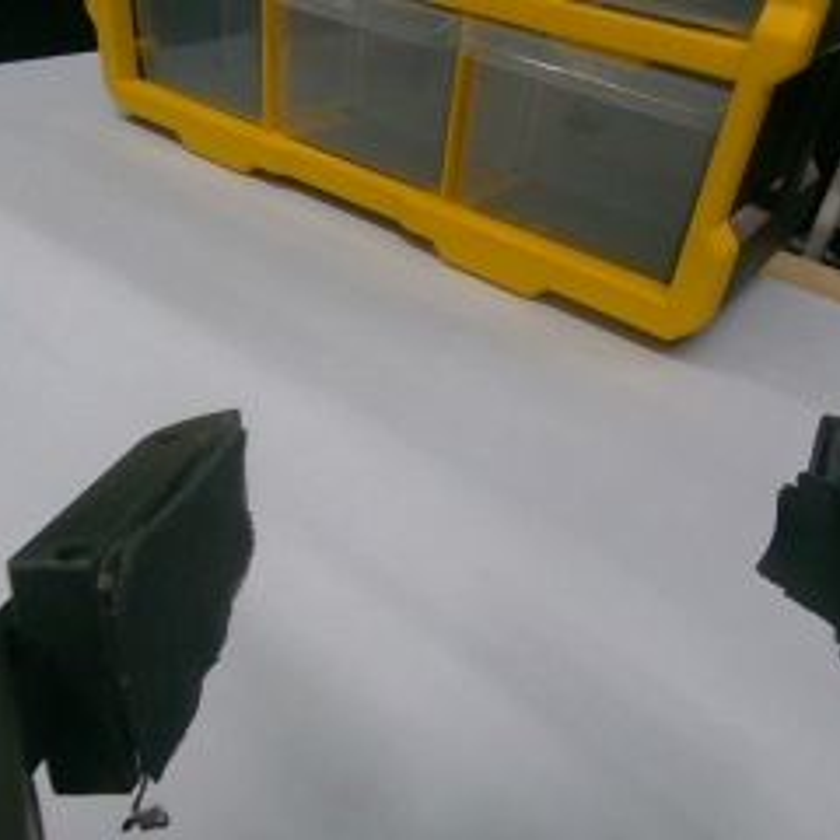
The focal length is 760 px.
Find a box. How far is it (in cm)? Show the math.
Location: (593, 127)
Opposite edges: (553, 235), (600, 55)
Apparent size = √((600 − 553)² + (235 − 55)²) = 186 px
Physical size ≈ 7.6 cm
Distance = focal length × physical size ÷ apparent size = 760 × 7.6 ÷ 186 = 31.1 cm
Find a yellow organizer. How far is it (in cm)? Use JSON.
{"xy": [537, 127], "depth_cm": 32.2}
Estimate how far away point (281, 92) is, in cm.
40.2
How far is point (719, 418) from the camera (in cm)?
29.0
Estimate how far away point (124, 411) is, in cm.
25.6
